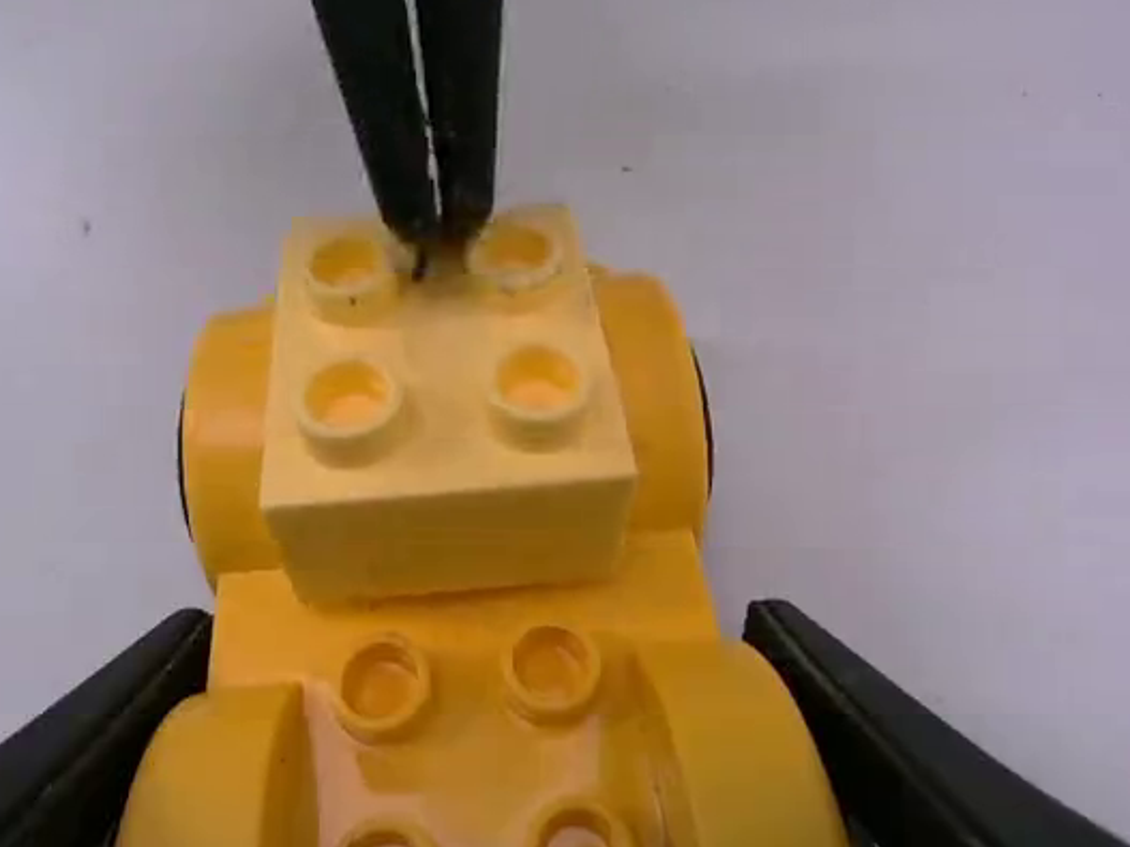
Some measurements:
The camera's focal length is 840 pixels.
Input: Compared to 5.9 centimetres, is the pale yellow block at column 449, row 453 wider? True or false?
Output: false
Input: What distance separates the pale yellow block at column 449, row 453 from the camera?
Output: 2.9 inches
